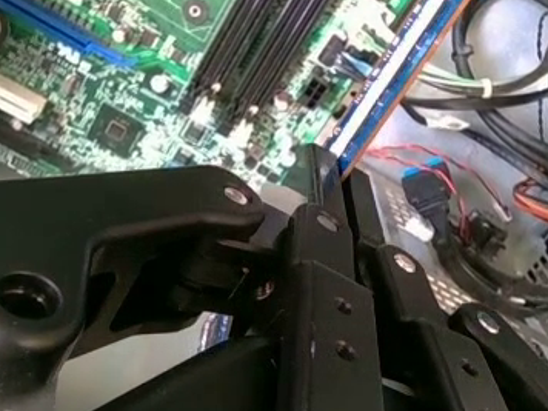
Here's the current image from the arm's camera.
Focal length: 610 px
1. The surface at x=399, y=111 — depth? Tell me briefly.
About 304 mm.
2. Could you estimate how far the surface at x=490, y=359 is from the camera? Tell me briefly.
Maybe 104 mm.
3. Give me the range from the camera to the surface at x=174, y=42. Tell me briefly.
285 mm from the camera.
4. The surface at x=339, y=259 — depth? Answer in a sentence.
It's roughly 109 mm from the lens.
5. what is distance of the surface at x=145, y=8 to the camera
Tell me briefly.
Around 278 mm.
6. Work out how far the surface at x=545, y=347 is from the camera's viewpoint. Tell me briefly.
Roughly 272 mm.
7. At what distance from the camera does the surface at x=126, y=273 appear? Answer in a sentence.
The surface at x=126, y=273 sits about 94 mm away.
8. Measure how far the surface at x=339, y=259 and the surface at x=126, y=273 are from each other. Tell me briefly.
~37 mm
